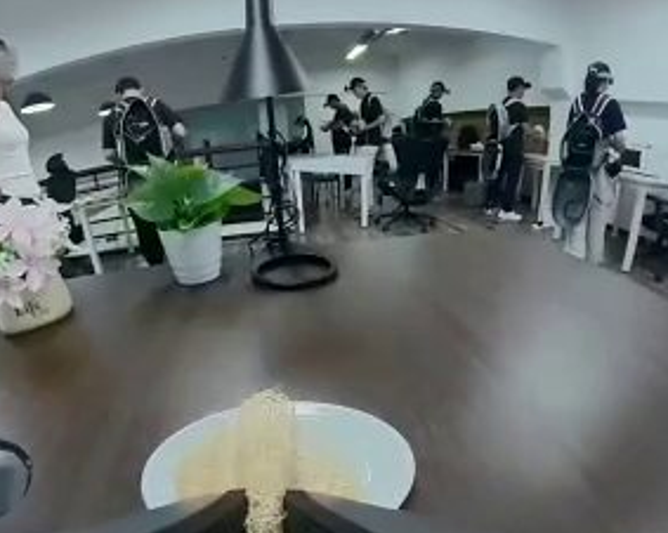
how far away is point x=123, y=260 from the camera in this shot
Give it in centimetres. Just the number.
305.4
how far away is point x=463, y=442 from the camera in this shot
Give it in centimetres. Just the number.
23.4
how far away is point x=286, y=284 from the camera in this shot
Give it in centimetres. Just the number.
51.7
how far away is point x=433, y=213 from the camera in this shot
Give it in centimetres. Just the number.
406.3
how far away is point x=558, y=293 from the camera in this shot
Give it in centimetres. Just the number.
48.0
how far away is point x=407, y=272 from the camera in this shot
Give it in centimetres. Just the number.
56.8
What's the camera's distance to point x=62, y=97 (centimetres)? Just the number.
351.2
